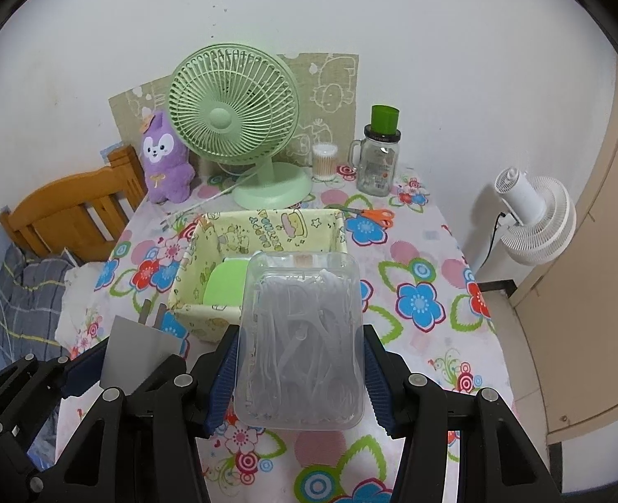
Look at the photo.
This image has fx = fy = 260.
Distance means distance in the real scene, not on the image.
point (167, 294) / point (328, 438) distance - 32 cm
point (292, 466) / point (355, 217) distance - 42 cm
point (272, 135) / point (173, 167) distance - 28 cm
